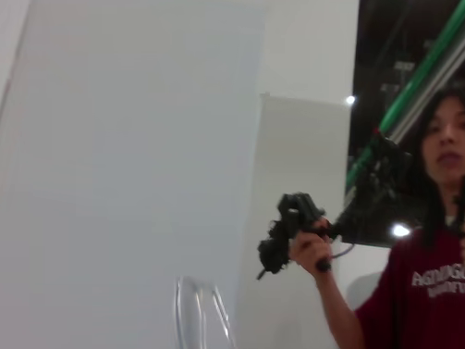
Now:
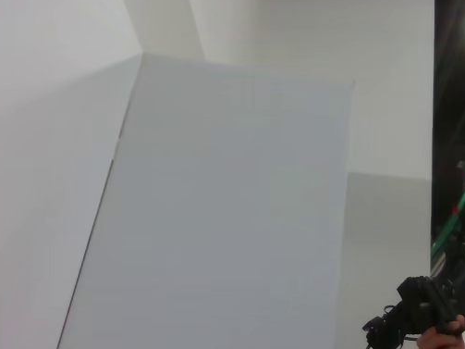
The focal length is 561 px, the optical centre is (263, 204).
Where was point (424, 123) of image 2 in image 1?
[347, 47]
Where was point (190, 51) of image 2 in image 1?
out of view
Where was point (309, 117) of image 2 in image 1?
[222, 42]
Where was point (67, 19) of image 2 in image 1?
out of view
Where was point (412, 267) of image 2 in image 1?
[327, 191]
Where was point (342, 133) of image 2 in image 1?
[255, 61]
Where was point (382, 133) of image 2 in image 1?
[305, 56]
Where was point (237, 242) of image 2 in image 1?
[144, 171]
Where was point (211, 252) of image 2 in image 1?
[117, 181]
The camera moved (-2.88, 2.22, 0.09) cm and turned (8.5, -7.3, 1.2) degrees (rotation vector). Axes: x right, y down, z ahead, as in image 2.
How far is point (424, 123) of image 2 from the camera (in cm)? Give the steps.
In image 1: (347, 47)
Lens distortion: small
With the camera's turn undone = (347, 47) rotated by (-8.5, 7.3, -1.2) degrees = (416, 128)
Parallax in x = 416 − 424 = -8 px, too small to triangulate
Estimated depth ≈ 211.4 cm
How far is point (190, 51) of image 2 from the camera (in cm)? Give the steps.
In image 1: out of view, so can't triangulate
Estimated depth ≈ 147.8 cm
